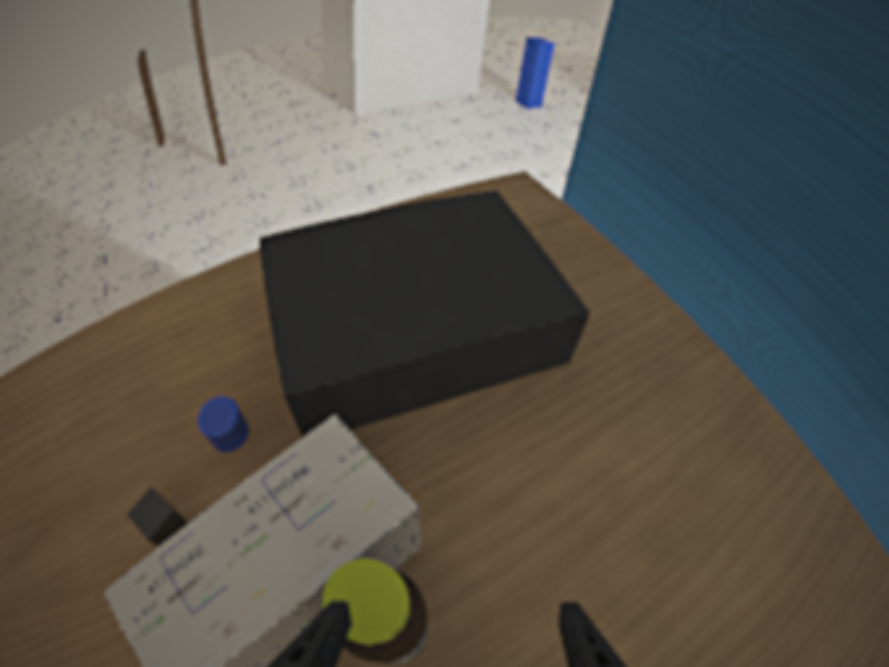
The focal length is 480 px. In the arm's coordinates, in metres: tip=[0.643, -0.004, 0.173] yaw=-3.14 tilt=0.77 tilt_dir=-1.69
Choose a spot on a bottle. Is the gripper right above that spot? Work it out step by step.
Bottle: at (380, 610)
Spot straight below the gripper: (441, 642)
Gap right in the image ≈ -0.024 m
Gap up in the image ≈ 0.003 m
Image right, in the arm's axes = (cos(yaw), sin(yaw)) = (cos(-3.14), sin(-3.14)) = (-1.000, -0.002)
Image up, in the arm's axes = (-sin(yaw), cos(yaw)) = (0.002, -1.000)
Move = gap right * image right + gap up * image up = -0.024 * (-1.000, -0.002) + 0.003 * (0.002, -1.000) = (0.024, -0.003) m
Target = tip + move = (0.643, -0.004) + (0.024, -0.003) = (0.667, -0.007) m
Distance to move = sqrt(0.024^2 + (-0.003)^2) = 0.024 m
Lined up (within 0.02 m)? 0.024 >= 0.02, so no
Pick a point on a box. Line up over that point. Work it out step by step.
Box: at (260, 566)
Spot straight below the gripper: (441, 642)
Gap right in the image ≈ -0.089 m
Gap up in the image ≈ 0.025 m
Image right, in the arm's axes = (cos(yaw), sin(yaw)) = (cos(-3.14), sin(-3.14)) = (-1.000, -0.002)
Image up, in the arm's axes = (-sin(yaw), cos(yaw)) = (0.002, -1.000)
Move = gap right * image right + gap up * image up = -0.089 * (-1.000, -0.002) + 0.025 * (0.002, -1.000) = (0.089, -0.025) m
Target = tip + move = (0.643, -0.004) + (0.089, -0.025) = (0.732, -0.029) m
Distance to move = sqrt(0.089^2 + (-0.025)^2) = 0.092 m
Lined up already (within 0.02 m)? 0.092 >= 0.02, so no
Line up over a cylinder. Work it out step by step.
Cylinder: at (223, 425)
Spot straight below the gripper: (441, 642)
Gap right in the image ≈ -0.156 m
Gap up in the image ≈ 0.127 m
Image right, in the arm's axes = (cos(yaw), sin(yaw)) = (cos(-3.14), sin(-3.14)) = (-1.000, -0.002)
Image up, in the arm's axes = (-sin(yaw), cos(yaw)) = (0.002, -1.000)
Move = gap right * image right + gap up * image up = -0.156 * (-1.000, -0.002) + 0.127 * (0.002, -1.000) = (0.156, -0.127) m
Target = tip + move = (0.643, -0.004) + (0.156, -0.127) = (0.799, -0.131) m
Distance to move = sqrt(0.156^2 + (-0.127)^2) = 0.201 m
Lined up already (within 0.02 m)? 0.201 >= 0.02, so no
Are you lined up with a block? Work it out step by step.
Block: at (155, 516)
Spot straight below the gripper: (441, 642)
Gap right in the image ≈ -0.190 m
Gap up in the image ≈ 0.055 m
Image right, in the arm's axes = (cos(yaw), sin(yaw)) = (cos(-3.14), sin(-3.14)) = (-1.000, -0.002)
Image up, in the arm's axes = (-sin(yaw), cos(yaw)) = (0.002, -1.000)
Move = gap right * image right + gap up * image up = -0.190 * (-1.000, -0.002) + 0.055 * (0.002, -1.000) = (0.190, -0.055) m
Target = tip + move = (0.643, -0.004) + (0.190, -0.055) = (0.833, -0.059) m
Distance to move = sqrt(0.190^2 + (-0.055)^2) = 0.198 m
Lined up (within 0.02 m)? 0.198 >= 0.02, so no
